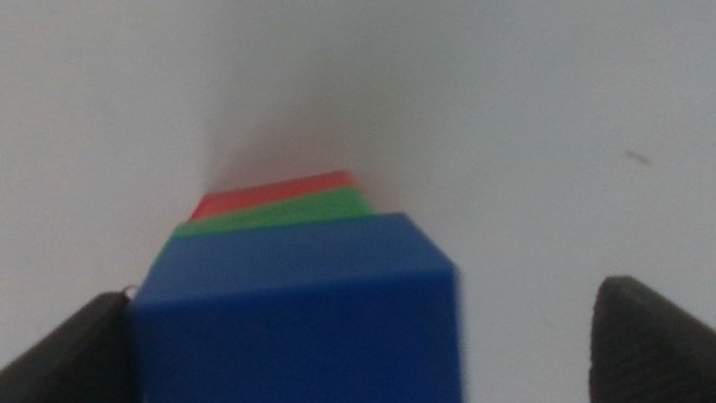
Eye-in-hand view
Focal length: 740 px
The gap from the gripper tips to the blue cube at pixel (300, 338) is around 11 mm.
